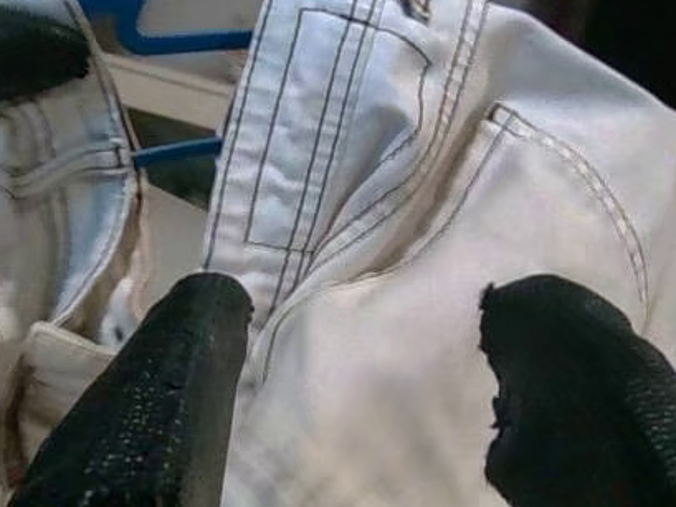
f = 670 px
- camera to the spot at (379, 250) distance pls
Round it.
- ~19 cm
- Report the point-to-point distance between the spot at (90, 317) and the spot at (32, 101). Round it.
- ~7 cm
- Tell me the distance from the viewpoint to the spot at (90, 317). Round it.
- ~21 cm
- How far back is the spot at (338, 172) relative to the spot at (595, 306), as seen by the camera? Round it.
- ~11 cm
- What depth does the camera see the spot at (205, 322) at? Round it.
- ~8 cm
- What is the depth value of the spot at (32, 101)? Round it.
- ~20 cm
